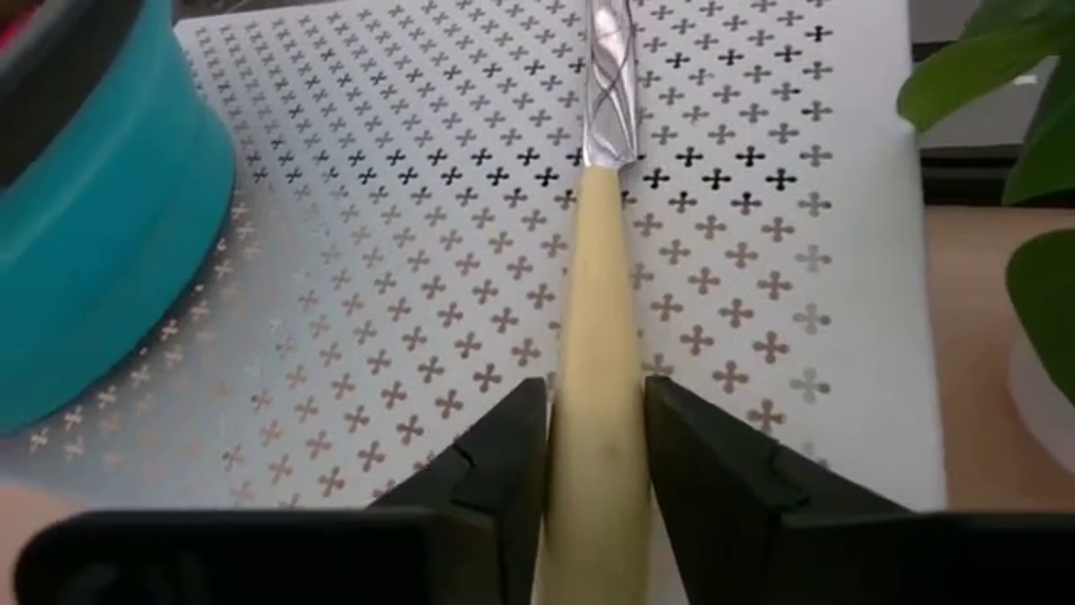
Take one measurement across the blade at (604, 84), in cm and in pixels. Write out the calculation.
Physical size ≈ 1.5 cm
Opposite edges: (587, 84), (635, 84)
Size in pixels = 635 − 587 = 48 px
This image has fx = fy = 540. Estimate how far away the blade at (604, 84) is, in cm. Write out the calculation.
Depth = focal length × physical size / size in pixels = 540 × 1.5 / 48 = 16.9 cm
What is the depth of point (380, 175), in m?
0.179
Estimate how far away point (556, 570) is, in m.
0.094
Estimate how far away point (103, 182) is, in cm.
12.1
